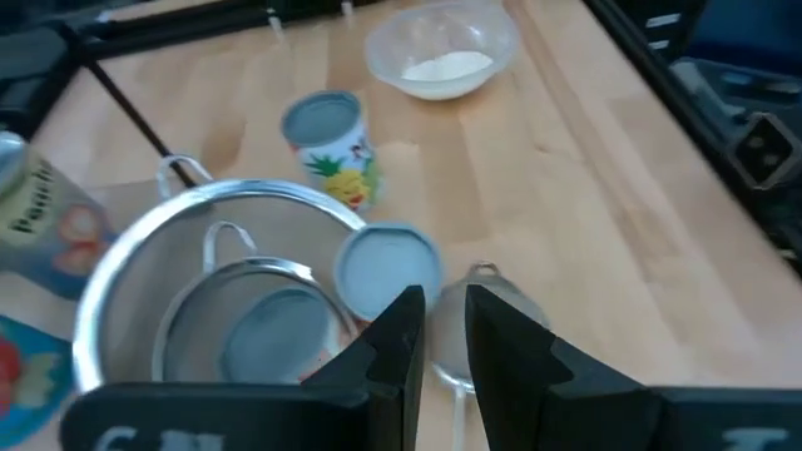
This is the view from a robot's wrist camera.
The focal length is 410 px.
Q: Can you see if the large strainer at (298, 224) is left of the fingertips?
A: Yep.
Q: Does the TCP fall short of the large strainer at (298, 224) after 10 centimeters along its heading?
A: Yep.
